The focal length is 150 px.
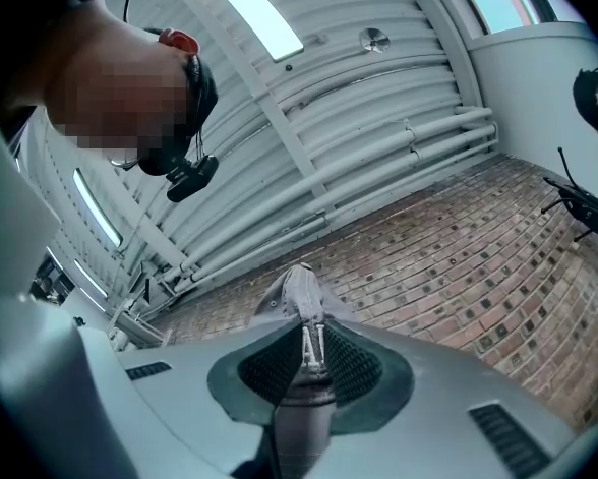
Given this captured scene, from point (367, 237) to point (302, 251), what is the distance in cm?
52.4

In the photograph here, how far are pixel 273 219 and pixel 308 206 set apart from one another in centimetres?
44.6

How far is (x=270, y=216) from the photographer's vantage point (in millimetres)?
1406

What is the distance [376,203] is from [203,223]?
5.779 feet

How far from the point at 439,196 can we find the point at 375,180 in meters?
0.509

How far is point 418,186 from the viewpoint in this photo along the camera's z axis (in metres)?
1.022

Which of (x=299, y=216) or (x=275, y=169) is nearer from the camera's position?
(x=299, y=216)

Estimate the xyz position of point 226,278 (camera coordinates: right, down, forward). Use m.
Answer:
(-0.800, 0.419, 1.585)

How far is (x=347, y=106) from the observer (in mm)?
1003

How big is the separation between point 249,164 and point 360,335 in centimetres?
148.6

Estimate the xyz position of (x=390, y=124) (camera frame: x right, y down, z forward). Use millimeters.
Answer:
(795, -1044, 1052)

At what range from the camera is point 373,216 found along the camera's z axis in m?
1.099

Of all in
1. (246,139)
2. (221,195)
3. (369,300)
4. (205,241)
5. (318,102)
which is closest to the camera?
(369,300)

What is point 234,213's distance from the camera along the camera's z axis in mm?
1536

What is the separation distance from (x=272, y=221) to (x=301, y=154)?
2.130ft

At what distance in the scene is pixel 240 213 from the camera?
1537 mm

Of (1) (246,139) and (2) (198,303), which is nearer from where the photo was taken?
(1) (246,139)

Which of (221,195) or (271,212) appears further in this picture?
(221,195)

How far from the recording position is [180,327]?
54.28 inches

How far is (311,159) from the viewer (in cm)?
125.6

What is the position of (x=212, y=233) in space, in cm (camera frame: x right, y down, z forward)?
(-101.0, -7.3, 167.2)

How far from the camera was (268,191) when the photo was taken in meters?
1.415

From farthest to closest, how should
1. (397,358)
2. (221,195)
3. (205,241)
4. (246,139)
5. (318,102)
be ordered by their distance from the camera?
(205,241) > (221,195) > (246,139) > (318,102) > (397,358)
